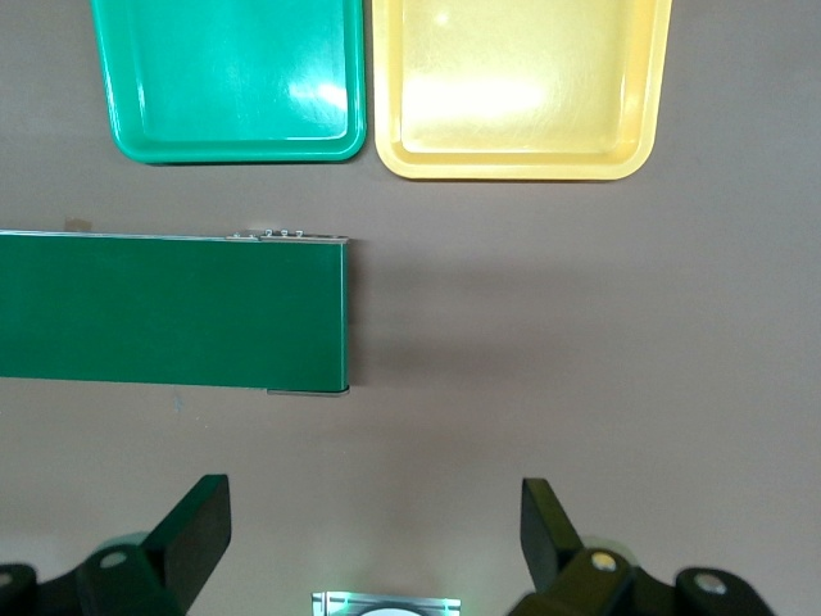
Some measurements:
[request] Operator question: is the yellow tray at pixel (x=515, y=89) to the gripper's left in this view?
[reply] No.
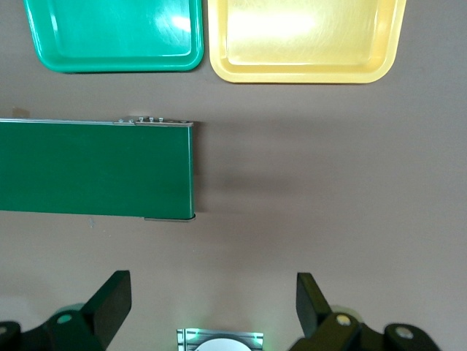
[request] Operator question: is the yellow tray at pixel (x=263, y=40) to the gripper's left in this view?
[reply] No.
